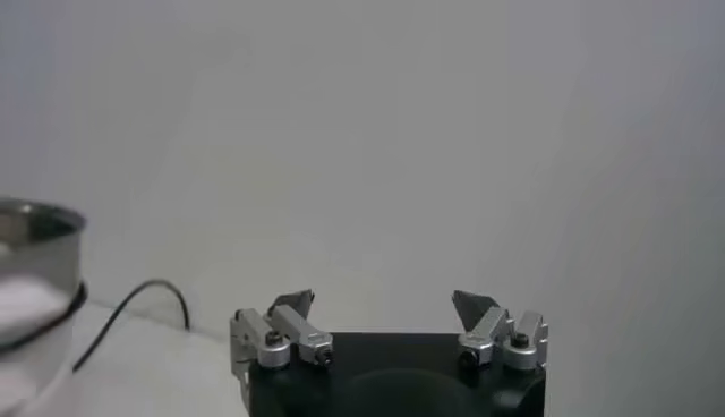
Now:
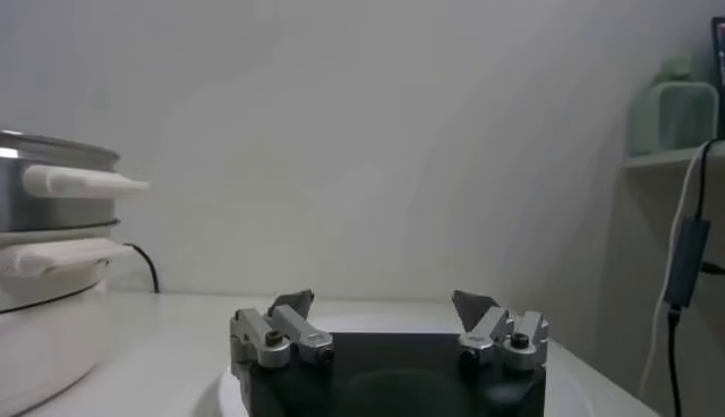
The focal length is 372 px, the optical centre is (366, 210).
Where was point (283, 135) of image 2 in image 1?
[329, 170]
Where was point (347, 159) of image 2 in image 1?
[406, 208]
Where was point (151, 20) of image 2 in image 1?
[194, 24]
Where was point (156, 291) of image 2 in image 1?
[187, 328]
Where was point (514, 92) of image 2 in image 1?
[685, 128]
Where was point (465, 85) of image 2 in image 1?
[595, 114]
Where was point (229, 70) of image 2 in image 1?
[272, 85]
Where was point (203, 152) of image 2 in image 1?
[239, 182]
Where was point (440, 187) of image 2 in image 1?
[535, 261]
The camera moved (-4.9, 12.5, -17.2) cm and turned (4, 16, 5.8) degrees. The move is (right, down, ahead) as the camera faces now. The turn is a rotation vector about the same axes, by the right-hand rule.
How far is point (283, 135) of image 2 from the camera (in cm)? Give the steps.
In image 1: (329, 170)
Lens distortion: small
With the camera's turn undone = (329, 170) rotated by (-4, -16, -5.8) degrees = (216, 204)
Parallax in y = 204 - 135 = 69 px
Pixels from centre = 204 - 210 = -6 px
Depth = (focal length * move down - pixels from centre * move ahead) / parallax = (372 * 12.5 - (-6) * (-17.2)) / 69 = (4650 - 103.2) / 69 = 4546.8 / 69 = 65.9 cm
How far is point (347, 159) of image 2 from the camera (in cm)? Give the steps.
In image 1: (406, 208)
Lens distortion: small
With the camera's turn undone = (406, 208) rotated by (-4, -16, -5.8) degrees = (302, 235)
Parallax in y = 235 - 159 = 76 px
Pixels from centre = 235 - 210 = 25 px
Depth = (focal length * move down - pixels from centre * move ahead) / parallax = (372 * 12.5 - 25 * (-17.2)) / 76 = (4650 - (-430)) / 76 = 5080 / 76 = 66.8 cm
